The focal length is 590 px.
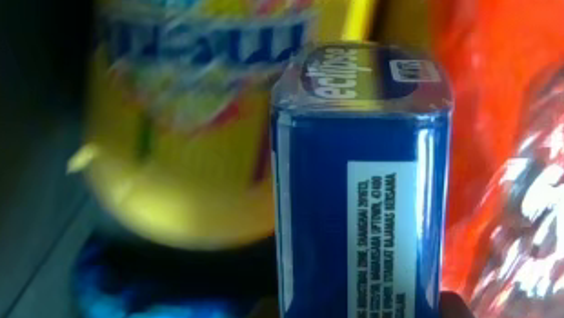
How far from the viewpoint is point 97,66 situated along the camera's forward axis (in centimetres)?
11.8

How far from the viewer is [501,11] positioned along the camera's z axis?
9.8 centimetres

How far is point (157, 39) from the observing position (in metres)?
0.110

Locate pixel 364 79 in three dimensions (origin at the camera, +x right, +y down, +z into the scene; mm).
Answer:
(10, -10, 72)

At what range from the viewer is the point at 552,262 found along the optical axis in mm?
114

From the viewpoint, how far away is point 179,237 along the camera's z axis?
130 millimetres

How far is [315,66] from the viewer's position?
0.253 ft

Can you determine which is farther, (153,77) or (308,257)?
(153,77)

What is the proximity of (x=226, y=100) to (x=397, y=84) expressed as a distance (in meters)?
0.051

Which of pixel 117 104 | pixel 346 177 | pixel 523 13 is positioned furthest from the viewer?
pixel 117 104

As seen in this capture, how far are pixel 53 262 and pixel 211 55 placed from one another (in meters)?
0.081

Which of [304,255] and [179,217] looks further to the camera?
[179,217]

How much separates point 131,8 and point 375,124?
0.212 feet

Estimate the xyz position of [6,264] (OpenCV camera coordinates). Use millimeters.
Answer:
(-59, 22, 135)

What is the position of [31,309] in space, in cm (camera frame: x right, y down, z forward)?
(-6.0, 3.7, 15.4)

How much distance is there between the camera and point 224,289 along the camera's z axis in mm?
181

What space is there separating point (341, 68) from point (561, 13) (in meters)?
0.049

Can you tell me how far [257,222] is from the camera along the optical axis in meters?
0.128

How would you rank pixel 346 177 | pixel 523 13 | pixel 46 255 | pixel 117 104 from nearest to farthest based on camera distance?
pixel 346 177
pixel 523 13
pixel 117 104
pixel 46 255

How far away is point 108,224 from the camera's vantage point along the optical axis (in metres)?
0.181

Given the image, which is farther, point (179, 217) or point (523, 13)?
point (179, 217)
